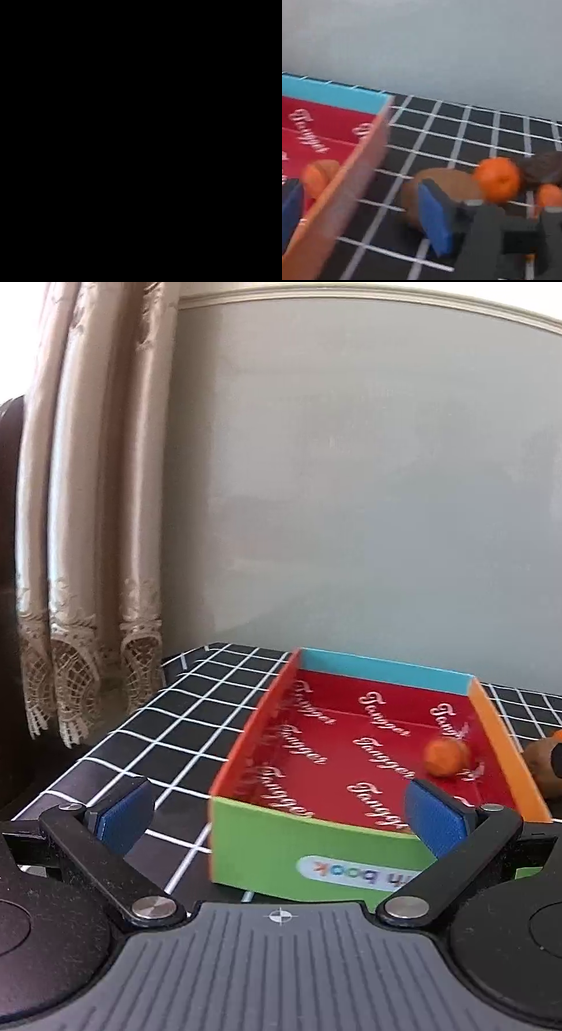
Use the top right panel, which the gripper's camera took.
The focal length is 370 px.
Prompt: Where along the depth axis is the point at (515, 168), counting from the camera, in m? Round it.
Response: Approximately 0.30 meters.

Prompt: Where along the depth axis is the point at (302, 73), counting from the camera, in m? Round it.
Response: Approximately 0.55 meters.

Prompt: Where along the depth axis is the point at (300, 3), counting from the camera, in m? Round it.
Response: Approximately 0.51 meters.

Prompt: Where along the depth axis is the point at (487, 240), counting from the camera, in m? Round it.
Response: Approximately 0.08 meters.

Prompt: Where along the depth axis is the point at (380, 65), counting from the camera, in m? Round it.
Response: Approximately 0.52 meters.

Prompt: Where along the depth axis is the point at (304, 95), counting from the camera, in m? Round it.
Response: Approximately 0.34 meters.

